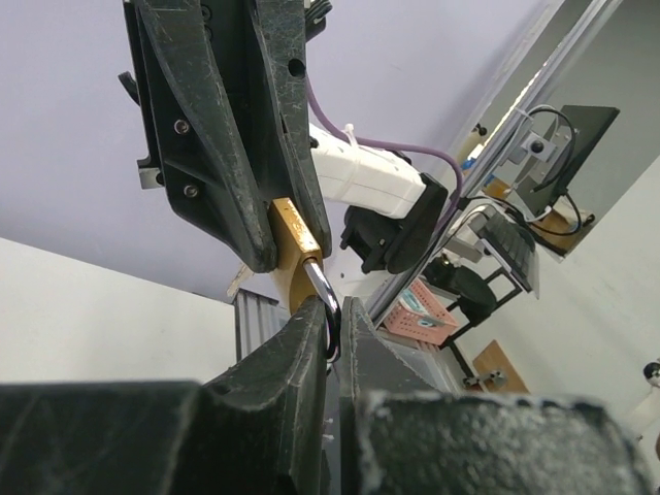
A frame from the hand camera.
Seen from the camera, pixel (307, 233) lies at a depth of 15.8 centimetres.
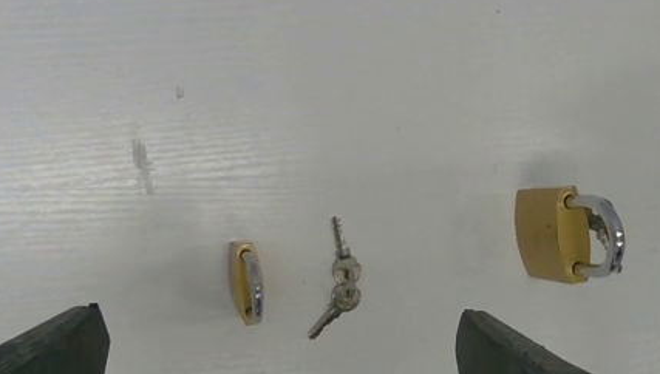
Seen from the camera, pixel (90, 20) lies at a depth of 31.4 centimetres.
